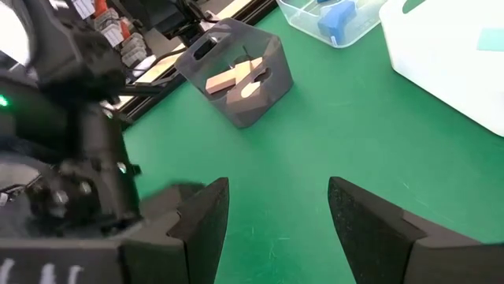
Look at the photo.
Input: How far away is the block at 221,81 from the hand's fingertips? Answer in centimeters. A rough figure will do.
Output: 39cm
